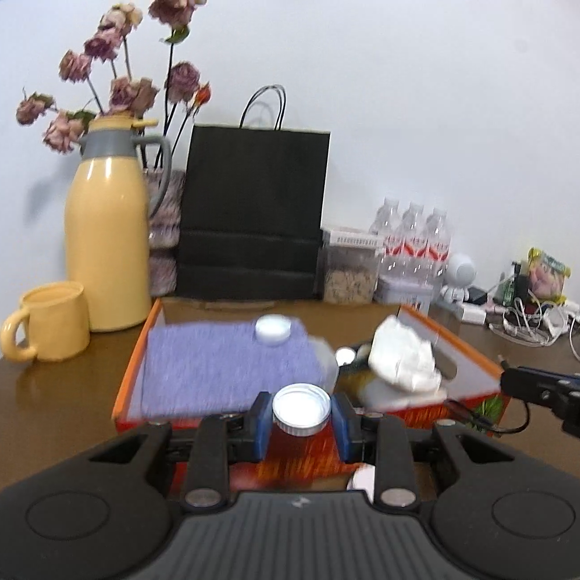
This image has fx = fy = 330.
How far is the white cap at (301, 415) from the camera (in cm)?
14.7
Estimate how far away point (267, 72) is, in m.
0.551
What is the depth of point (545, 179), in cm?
69.8
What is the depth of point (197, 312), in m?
0.386
